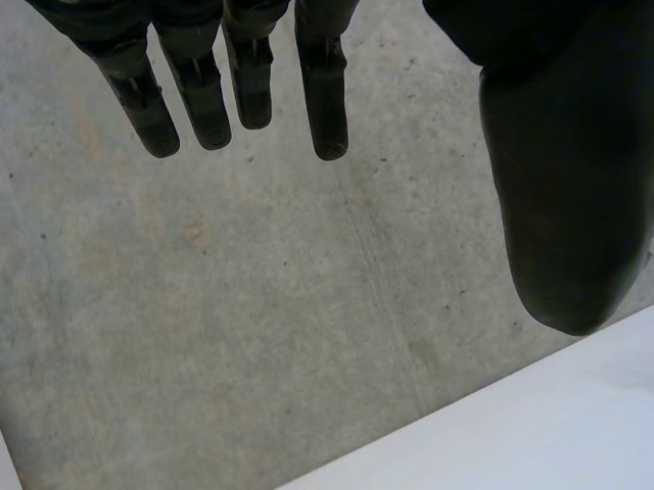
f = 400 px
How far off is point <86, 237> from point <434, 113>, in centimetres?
Approximately 58.7 cm
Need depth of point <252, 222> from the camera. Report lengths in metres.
Approximately 0.618 m
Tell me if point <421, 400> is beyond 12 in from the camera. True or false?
True
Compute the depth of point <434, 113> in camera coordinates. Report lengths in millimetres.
Approximately 694 mm
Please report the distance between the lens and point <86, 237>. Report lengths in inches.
Approximately 22.3 in
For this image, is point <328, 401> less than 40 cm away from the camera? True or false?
False
